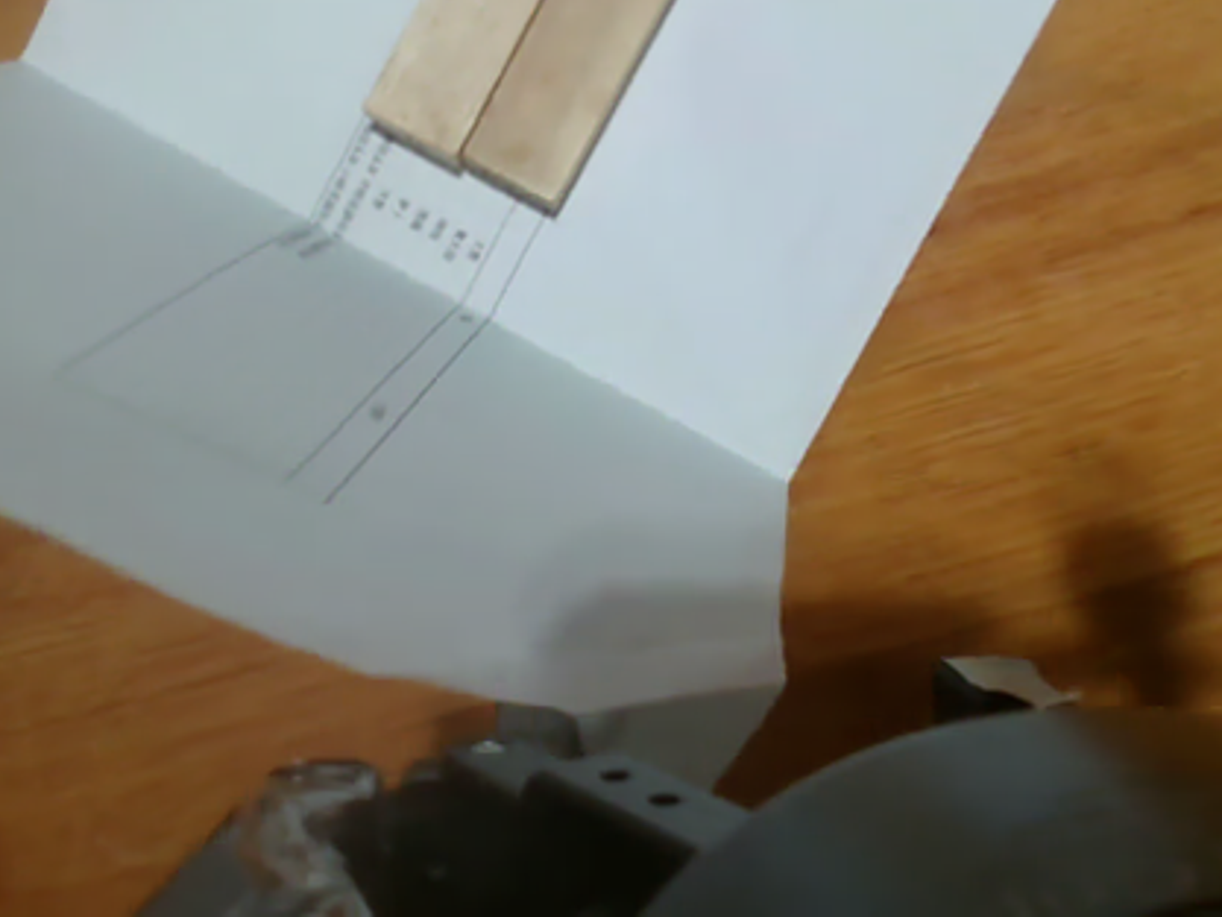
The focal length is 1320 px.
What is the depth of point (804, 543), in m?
0.314
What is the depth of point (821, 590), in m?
0.314
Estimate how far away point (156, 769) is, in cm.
32.4
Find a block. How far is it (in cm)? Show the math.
Pixel: (602, 13)
Opposite edges: (540, 11), (638, 65)
Span in pixels = √((638 - 540)² + (65 - 11)²) = 112 px
Physical span ≈ 2.5 cm
Depth = focal length × physical span / span in pixels = 1320 × 2.5 / 112 = 29.5 cm
